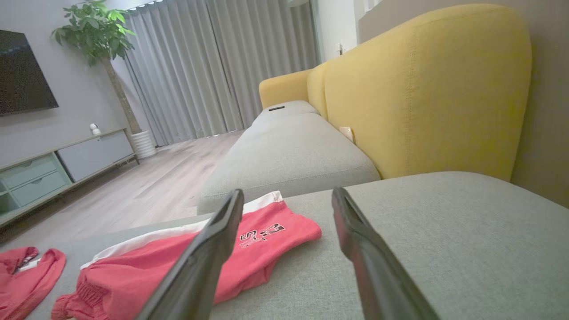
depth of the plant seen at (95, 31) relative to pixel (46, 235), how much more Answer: 3.5 feet
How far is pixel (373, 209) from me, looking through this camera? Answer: 1.1 feet
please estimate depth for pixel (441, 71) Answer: 1.5 feet
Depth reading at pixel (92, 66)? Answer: 9.0 feet
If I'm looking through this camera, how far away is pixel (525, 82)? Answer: 1.5 feet
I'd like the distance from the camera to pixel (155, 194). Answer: 5.6 feet
